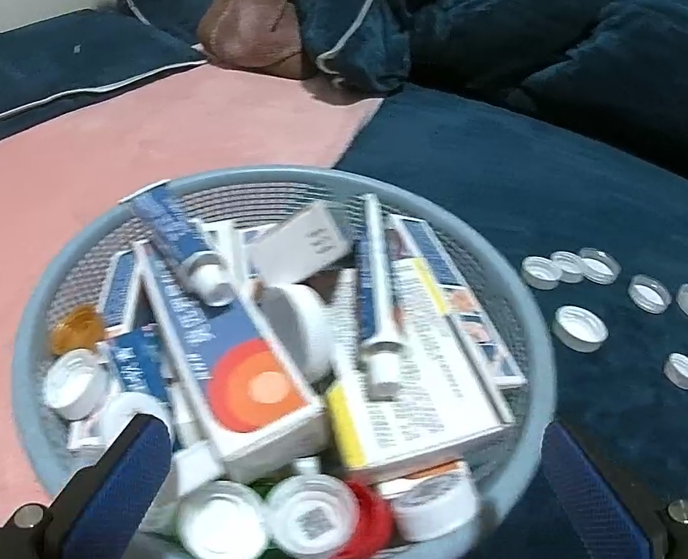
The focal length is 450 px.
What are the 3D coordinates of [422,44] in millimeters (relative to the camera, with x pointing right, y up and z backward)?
(132, 406, -690)

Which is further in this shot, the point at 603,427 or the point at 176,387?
the point at 603,427

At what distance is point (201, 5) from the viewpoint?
0.856 metres

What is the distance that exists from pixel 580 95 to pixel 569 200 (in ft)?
0.901

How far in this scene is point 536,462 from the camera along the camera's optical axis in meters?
0.152

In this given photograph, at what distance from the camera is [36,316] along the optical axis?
0.576 ft

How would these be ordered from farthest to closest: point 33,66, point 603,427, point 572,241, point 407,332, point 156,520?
point 33,66
point 572,241
point 603,427
point 407,332
point 156,520

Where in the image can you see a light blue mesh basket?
(538,361)

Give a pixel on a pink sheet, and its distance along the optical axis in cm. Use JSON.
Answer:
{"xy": [72, 215], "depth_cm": 37.2}

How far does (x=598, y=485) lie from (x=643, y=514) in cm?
1.4

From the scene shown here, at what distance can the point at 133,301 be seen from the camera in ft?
0.674

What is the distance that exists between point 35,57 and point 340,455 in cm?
83.7

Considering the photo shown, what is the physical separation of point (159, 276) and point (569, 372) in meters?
0.257

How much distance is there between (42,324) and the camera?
0.177m

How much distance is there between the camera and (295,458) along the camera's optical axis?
147 mm

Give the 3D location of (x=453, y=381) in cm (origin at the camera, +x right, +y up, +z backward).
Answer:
(4.3, -4.0, -16.9)

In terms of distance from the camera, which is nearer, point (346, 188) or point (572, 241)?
point (346, 188)

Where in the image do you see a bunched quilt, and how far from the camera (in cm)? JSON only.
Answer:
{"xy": [582, 26], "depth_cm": 58.2}

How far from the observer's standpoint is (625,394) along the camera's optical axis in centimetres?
25.6

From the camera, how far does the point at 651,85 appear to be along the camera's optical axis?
0.530 meters
